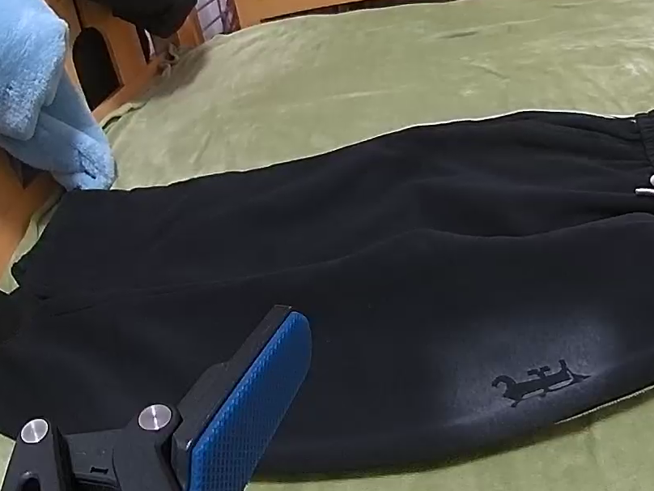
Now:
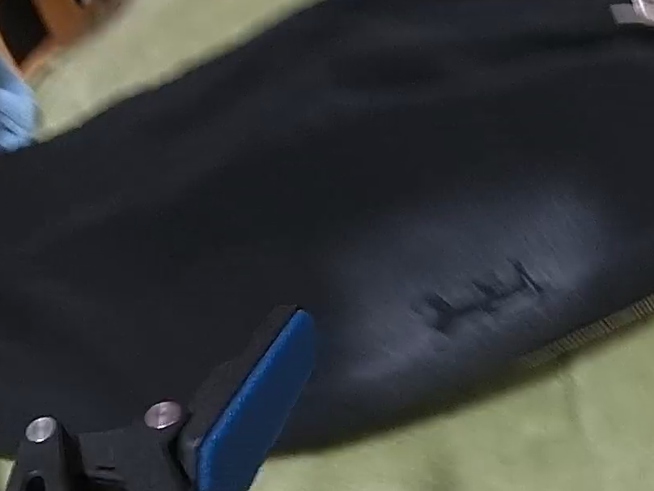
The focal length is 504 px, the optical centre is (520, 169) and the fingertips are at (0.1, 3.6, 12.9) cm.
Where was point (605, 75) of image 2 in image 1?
[626, 236]
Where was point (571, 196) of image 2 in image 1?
[596, 319]
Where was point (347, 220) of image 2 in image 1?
[444, 322]
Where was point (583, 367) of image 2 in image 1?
[599, 425]
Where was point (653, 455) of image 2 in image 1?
[640, 480]
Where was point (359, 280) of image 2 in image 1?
[452, 363]
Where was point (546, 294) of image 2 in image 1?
[581, 381]
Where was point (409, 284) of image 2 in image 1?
[488, 368]
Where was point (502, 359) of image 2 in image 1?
[551, 417]
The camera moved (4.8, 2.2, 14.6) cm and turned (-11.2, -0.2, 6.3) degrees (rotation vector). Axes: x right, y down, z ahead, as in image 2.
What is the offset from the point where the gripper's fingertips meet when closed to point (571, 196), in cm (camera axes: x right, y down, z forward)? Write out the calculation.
Same point in image 1: (596, 319)
Lens distortion: too large to triangulate
Depth by eye: about 27.1 cm
Right of the camera = (x - centre x) * depth / focal length = (571 - 520) * 27.1 / 504 = 2.7 cm
Down from the camera = (y - centre y) * depth / focal length = (196 - 169) * 27.1 / 504 = 1.5 cm
From the fingertips = (right, down, depth) - fingertips = (2.7, 1.5, 27.1) - (0.1, 3.6, 12.9) = (2.6, -2.1, 14.2) cm
Would closing now pinch that exact spot? no
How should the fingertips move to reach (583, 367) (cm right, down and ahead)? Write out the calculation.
Same point in image 1: (599, 425)
Lens distortion: too large to triangulate
Depth by eye: about 22.1 cm
Right of the camera: about 2.9 cm
Down from the camera: about 9.2 cm
From the fingertips = (right, down, depth) - fingertips = (2.9, 9.2, 22.1) - (0.1, 3.6, 12.9) = (2.8, 5.6, 9.2) cm
Would closing now pinch that exact spot? no
